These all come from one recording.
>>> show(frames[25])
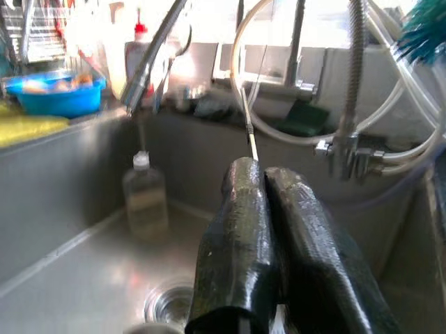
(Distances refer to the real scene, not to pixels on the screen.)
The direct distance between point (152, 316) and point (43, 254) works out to 9.4 in.
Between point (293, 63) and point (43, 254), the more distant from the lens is point (43, 254).
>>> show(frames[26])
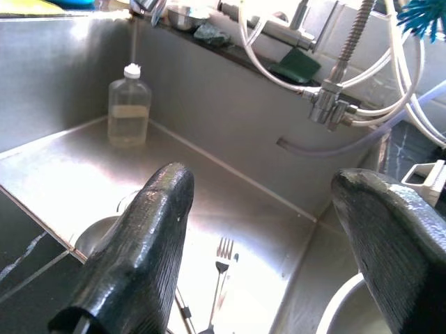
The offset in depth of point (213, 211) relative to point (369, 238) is 17.5 in.
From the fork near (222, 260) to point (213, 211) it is 4.2 in.
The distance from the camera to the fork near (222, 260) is 17.3 in.
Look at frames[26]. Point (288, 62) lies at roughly 19.4 in from the camera.
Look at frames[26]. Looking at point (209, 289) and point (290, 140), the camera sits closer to point (209, 289).
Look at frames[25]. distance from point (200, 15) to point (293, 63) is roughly 9.4 in
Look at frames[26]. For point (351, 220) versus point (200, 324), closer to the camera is point (351, 220).
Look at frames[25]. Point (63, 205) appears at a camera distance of 19.7 in.
